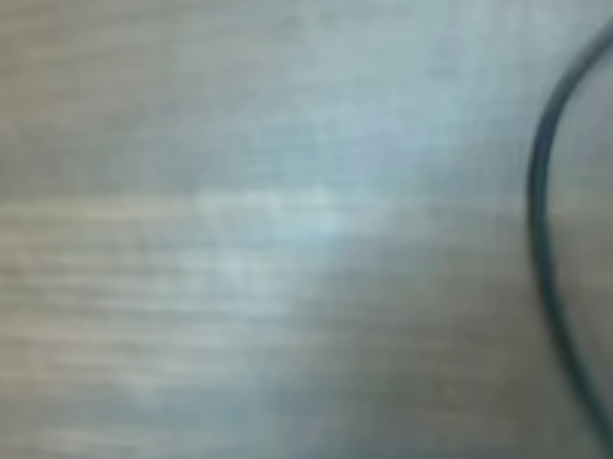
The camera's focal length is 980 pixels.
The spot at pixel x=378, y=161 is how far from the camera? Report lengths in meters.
0.270 m
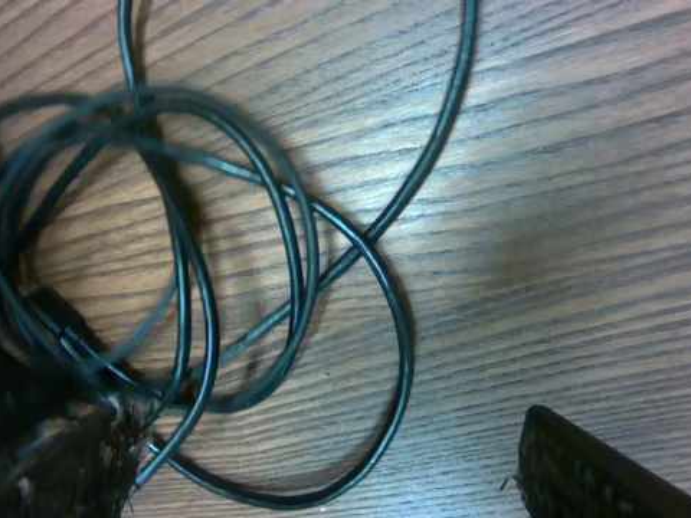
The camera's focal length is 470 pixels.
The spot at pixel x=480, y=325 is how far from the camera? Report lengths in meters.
0.159 m
